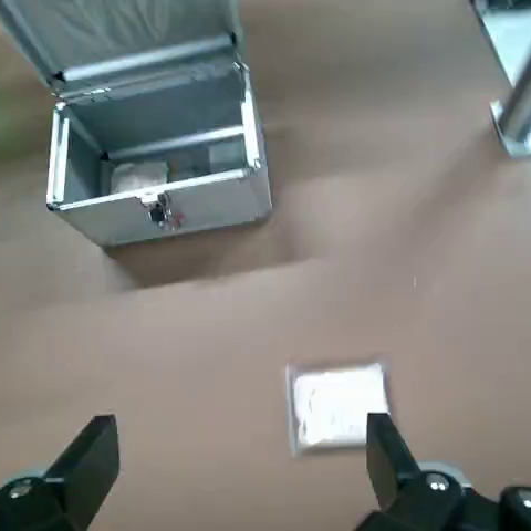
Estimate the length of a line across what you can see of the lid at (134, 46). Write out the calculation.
Physical span ~ 24.8 cm
Endpoints: (20, 46), (233, 46)
Apparent span = 233 - 20 = 213 px
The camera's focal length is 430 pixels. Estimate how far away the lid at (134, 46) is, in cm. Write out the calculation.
Depth = focal length * physical span / apparent span = 430 * 24.8 / 213 = 50.1 cm
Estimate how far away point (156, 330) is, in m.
0.541
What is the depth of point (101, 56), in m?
0.532
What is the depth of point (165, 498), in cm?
46.9
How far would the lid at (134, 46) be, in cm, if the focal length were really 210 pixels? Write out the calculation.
Depth = focal length * physical span / apparent span = 210 * 24.8 / 213 = 24.5 cm
